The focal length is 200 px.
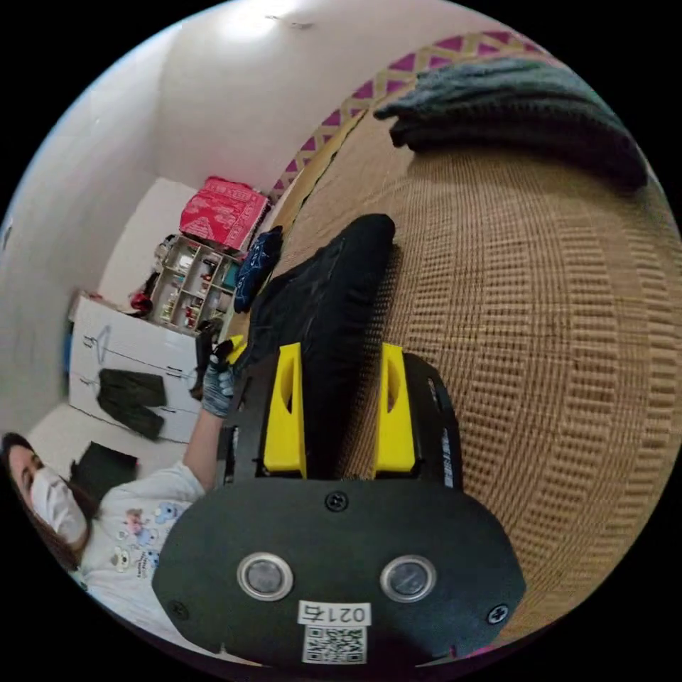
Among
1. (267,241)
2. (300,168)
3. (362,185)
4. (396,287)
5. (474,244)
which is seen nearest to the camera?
(474,244)

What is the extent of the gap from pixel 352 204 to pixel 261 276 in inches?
17.43

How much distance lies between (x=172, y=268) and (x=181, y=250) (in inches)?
11.92

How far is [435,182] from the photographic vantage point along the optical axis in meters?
0.192

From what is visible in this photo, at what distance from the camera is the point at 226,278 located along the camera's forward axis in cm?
242.5

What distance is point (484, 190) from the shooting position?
13.6cm

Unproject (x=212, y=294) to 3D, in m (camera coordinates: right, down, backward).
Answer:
(-1.803, -0.730, -2.401)

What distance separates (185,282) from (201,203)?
1084mm

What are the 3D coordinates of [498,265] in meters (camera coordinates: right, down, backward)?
(0.115, -0.060, -0.114)

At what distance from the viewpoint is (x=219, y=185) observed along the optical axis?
183.3 cm

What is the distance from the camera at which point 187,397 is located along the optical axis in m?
1.989

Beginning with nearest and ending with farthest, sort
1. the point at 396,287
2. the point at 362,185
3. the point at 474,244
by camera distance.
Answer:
the point at 474,244
the point at 396,287
the point at 362,185

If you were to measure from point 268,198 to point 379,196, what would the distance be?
280.6cm

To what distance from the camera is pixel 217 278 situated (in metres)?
2.401

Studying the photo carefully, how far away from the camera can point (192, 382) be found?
2014mm

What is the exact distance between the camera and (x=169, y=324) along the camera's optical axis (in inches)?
79.38

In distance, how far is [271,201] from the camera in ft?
7.258

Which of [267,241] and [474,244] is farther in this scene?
[267,241]

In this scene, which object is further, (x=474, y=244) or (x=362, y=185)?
(x=362, y=185)

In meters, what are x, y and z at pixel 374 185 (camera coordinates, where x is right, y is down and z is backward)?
(0.063, -0.310, -0.310)

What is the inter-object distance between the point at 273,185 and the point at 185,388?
8.998 ft

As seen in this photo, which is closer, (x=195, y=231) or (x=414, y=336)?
(x=414, y=336)

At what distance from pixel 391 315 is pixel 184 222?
3.047 metres
